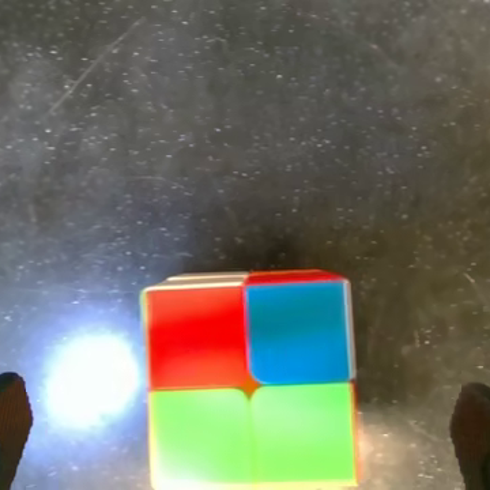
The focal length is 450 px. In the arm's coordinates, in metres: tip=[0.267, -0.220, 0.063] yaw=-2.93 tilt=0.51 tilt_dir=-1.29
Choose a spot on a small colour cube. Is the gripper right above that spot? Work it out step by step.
Small colour cube: pixel (251, 377)
Where the gripper would land: (243, 378)
Offset right in the picture ≈ 0.002 m
Offset up in the picture ≈ 0.001 m
Picture right, in the arm's axes = (cos(yaw), sin(yaw)) = (cos(-2.93), sin(-2.93)) = (-0.978, -0.210)
Picture up, in the arm's axes = (-sin(yaw), cos(yaw)) = (0.210, -0.978)
Move = offset right · picture right + offset up · picture up = 0.002 · (-0.978, -0.210) + 0.001 · (0.210, -0.978) = (-0.002, -0.001) m
Target = tip + move = (0.267, -0.220) + (-0.002, -0.001) = (0.265, -0.221) m
Distance to move = √((-0.002)² + (-0.001)²) = 0.002 m
Lined up (within 0.02 m)? 0.002 < 0.02, so yes
